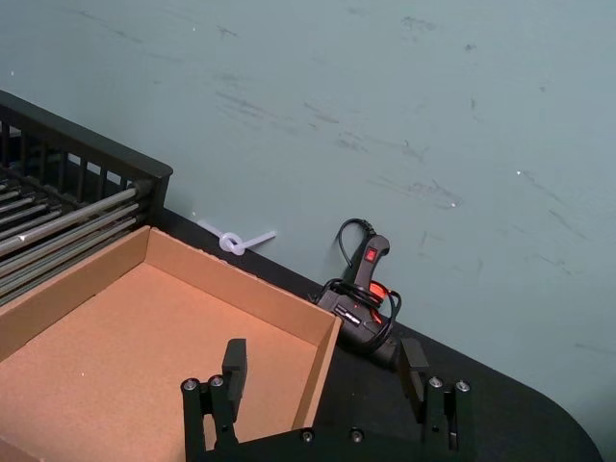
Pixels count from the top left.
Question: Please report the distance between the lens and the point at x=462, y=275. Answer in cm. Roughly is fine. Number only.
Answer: 40

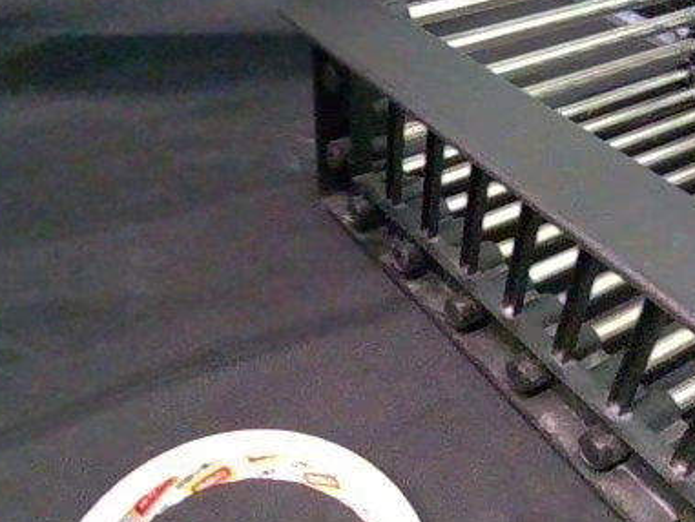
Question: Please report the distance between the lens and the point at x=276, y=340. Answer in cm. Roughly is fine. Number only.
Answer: 24

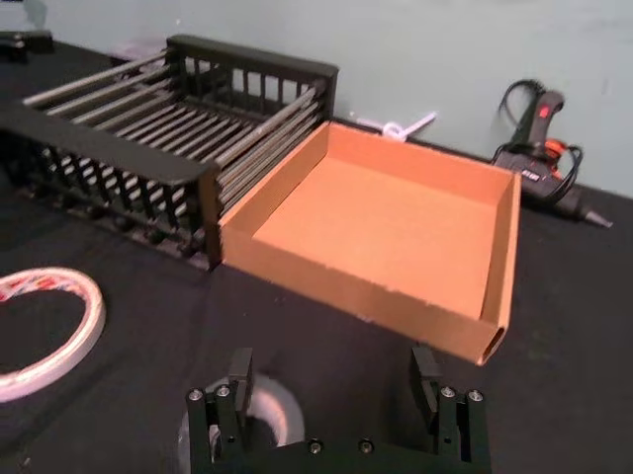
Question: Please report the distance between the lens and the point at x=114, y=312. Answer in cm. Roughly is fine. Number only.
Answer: 26

